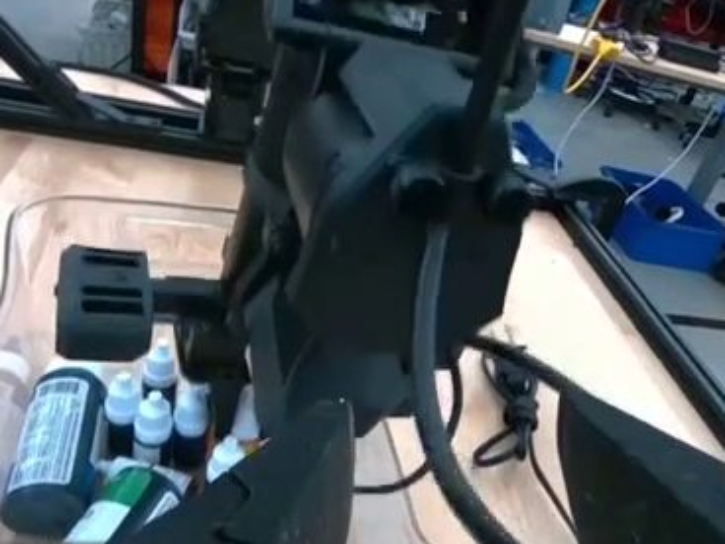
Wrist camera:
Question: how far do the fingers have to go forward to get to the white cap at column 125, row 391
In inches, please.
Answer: About 7.2 in along the axis.

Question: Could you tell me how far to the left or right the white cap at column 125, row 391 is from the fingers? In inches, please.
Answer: Around 5.7 in left.

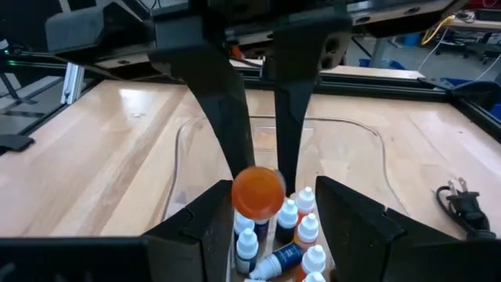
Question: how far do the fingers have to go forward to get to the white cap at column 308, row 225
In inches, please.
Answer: About 2.9 in along the axis.

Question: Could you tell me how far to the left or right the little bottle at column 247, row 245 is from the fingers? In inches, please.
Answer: Around 0.5 in left.

